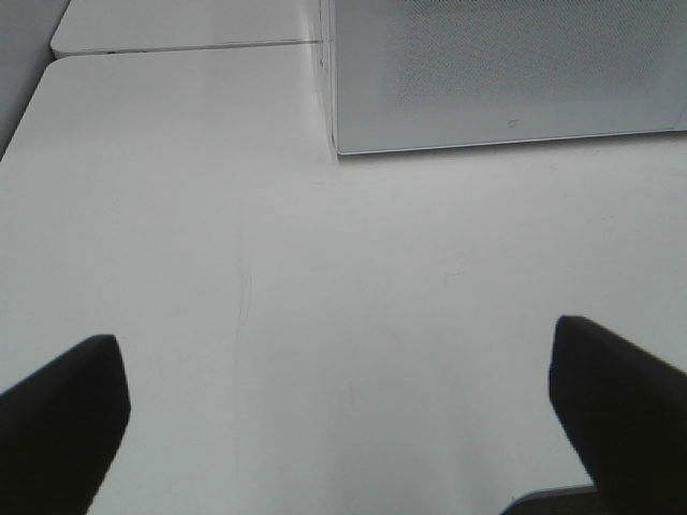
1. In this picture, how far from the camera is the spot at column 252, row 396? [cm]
38cm.
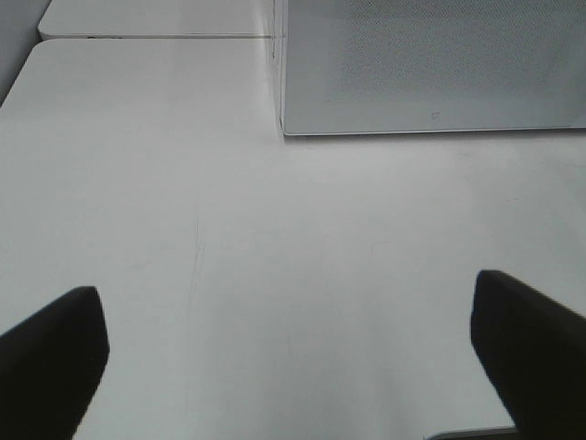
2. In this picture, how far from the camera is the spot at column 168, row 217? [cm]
46cm.
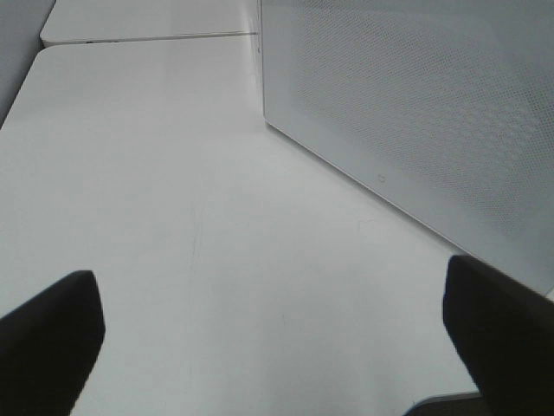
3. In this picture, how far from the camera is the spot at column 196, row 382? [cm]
34cm.
